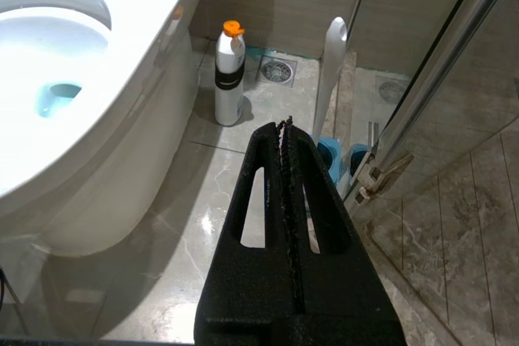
> Ignore everything else; how wide is the white bottle?
58 mm
> what is distance of the white bottle to the camera
726 mm
